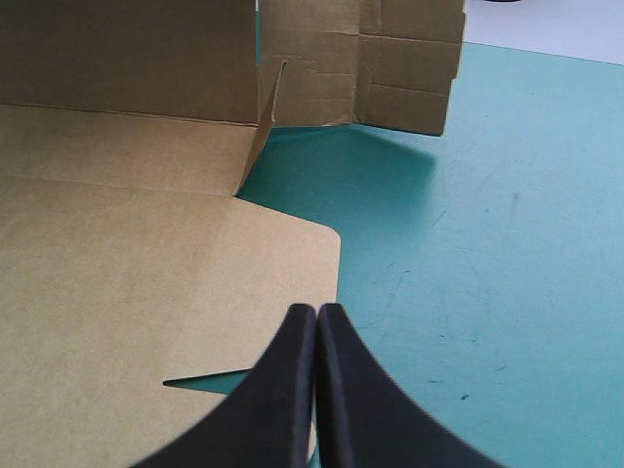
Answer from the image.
<question>Kindly provide the distance between the spot at pixel (66, 34) and the spot at pixel (270, 161).
A) 0.431 metres
B) 0.216 metres
C) 0.108 metres
D) 0.054 metres</question>
<answer>B</answer>
<question>Give me the range from the camera to the spot at pixel (270, 161).
A) 0.228 metres
B) 0.467 metres
C) 1.947 metres
D) 0.953 metres</question>
<answer>B</answer>
<question>How far does the spot at pixel (299, 277) sit from the spot at pixel (170, 336)?
A) 0.028 metres
B) 0.098 metres
C) 0.052 metres
D) 0.015 metres</question>
<answer>B</answer>
<question>Could you tell me how far apart the spot at pixel (614, 163) and the spot at pixel (60, 257) really are?
A) 0.310 metres
B) 0.507 metres</question>
<answer>B</answer>
<question>Estimate the distance between the camera and the spot at pixel (66, 34).
A) 0.432 metres
B) 1.741 metres
C) 0.688 metres
D) 1.094 metres</question>
<answer>A</answer>
<question>What's the depth of the spot at pixel (60, 257) in this frame?
A) 0.929 metres
B) 0.582 metres
C) 1.483 metres
D) 0.364 metres</question>
<answer>D</answer>
<question>At what distance from the camera does the spot at pixel (292, 168) appear?
A) 0.768 metres
B) 0.459 metres</question>
<answer>B</answer>
